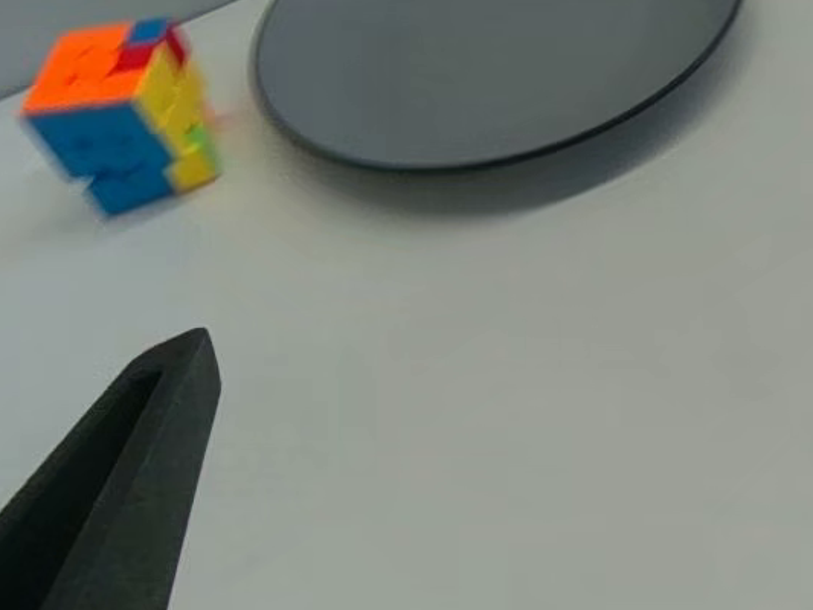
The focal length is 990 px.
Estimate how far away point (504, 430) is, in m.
0.331
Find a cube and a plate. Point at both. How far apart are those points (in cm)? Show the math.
Cube: pixel (122, 112), depth ≈ 40.0 cm
Plate: pixel (501, 11), depth ≈ 45.7 cm
Offset across the image ≈ 16.6 cm
Depth offset = 45.7 − 40.0 = 5.7 cm
Total distance = √(offset across the image² + depth offset²) = √(16.6² + 5.7²) = 17.6 cm
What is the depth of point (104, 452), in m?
0.098
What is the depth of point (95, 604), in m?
0.082
